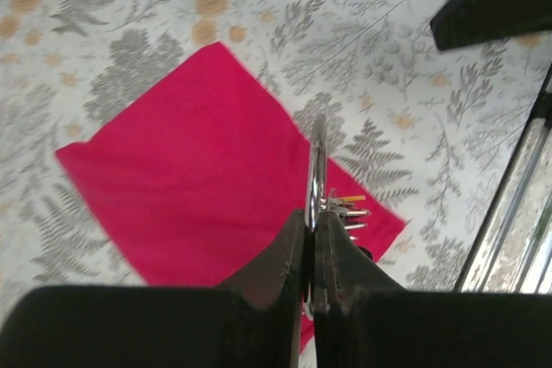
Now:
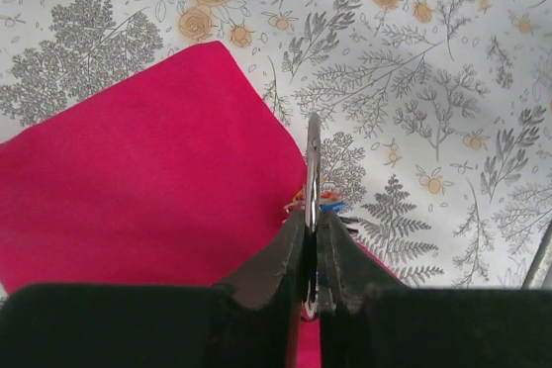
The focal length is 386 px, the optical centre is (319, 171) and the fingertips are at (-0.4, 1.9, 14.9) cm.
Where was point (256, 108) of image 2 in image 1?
[253, 86]
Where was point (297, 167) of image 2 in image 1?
[288, 127]
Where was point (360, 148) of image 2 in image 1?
[338, 102]
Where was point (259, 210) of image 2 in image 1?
[261, 166]
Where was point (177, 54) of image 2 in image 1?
[191, 57]
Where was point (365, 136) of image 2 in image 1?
[341, 91]
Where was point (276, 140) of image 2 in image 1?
[270, 109]
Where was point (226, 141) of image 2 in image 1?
[232, 115]
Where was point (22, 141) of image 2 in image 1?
[100, 135]
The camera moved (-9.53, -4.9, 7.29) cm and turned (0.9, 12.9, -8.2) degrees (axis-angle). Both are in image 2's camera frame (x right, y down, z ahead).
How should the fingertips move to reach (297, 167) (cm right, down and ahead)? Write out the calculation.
In image 1: (288, 127)
Lens distortion: small
Corrected for the turn = (288, 127) rotated by (-0.9, -12.9, 8.2) degrees = (204, 121)
Shift in x = 204 - 297 = -93 px
Pixels from centre = 204 - 319 = -115 px
Depth = (focal length * move right - pixels from centre * move ahead) / shift = (386 * (-9.53) - (-115) * 7.29) / (-93) = (-3678.58 - (-838.35)) / (-93) = -2840.23 / (-93) = 30.5 cm
Right of the camera = (x - centre x) * depth / focal length = (297 - 319) * 30.5 / 386 = -1.7 cm
Down from the camera = (y - centre y) * depth / focal length = (167 - 171) * 30.5 / 386 = -0.3 cm
Offset = (right, down, depth) - fingertips = (-1.7, -0.3, 30.5) - (-0.4, 1.9, 14.9) = (-1.3, -2.2, 15.6) cm
If I closed now, would that point be between the fingertips? no
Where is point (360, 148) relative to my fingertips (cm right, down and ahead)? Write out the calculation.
In image 1: (338, 102)
Lens distortion: small
Corrected for the turn = (338, 102) rotated by (-0.9, -12.9, 8.2) degrees = (260, 105)
Shift in x = 260 - 360 = -100 px
Pixels from centre = 260 - 319 = -59 px
Depth = (focal length * move right - pixels from centre * move ahead) / shift = (386 * (-9.53) - (-59) * 7.29) / (-100) = (-3678.58 - (-430.11)) / (-100) = -3248.47 / (-100) = 32.5 cm
Right of the camera = (x - centre x) * depth / focal length = (360 - 319) * 32.5 / 386 = 3.5 cm
Down from the camera = (y - centre y) * depth / focal length = (148 - 171) * 32.5 / 386 = -1.9 cm
Offset = (right, down, depth) - fingertips = (3.5, -1.9, 32.5) - (-0.4, 1.9, 14.9) = (3.9, -3.8, 17.6) cm
If I closed now, would that point be between the fingertips? no
